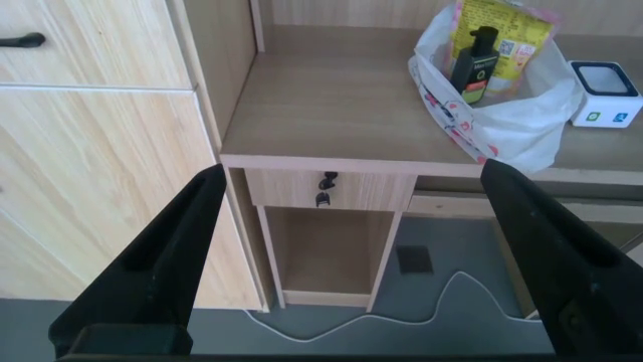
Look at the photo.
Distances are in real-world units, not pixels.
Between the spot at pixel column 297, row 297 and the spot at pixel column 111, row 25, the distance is 76.1 centimetres.
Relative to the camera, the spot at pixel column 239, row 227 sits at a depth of 61.5 centimetres.
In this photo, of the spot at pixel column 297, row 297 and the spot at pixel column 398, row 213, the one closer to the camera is the spot at pixel column 398, row 213.
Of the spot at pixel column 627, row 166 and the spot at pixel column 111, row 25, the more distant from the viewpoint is the spot at pixel column 627, row 166.
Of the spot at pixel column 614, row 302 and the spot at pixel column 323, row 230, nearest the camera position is the spot at pixel column 614, row 302.
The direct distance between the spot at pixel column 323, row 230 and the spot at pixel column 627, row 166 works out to 70.0 centimetres.
